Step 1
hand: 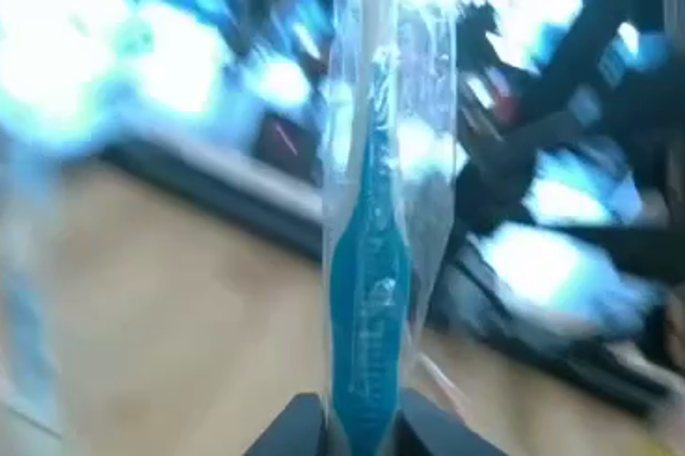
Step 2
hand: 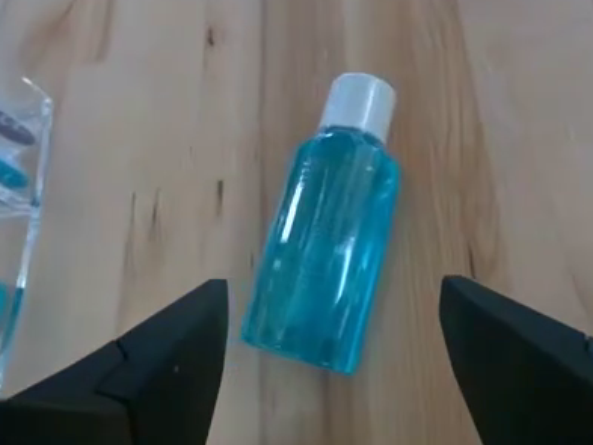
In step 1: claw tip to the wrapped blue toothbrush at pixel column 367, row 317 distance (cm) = 2.7
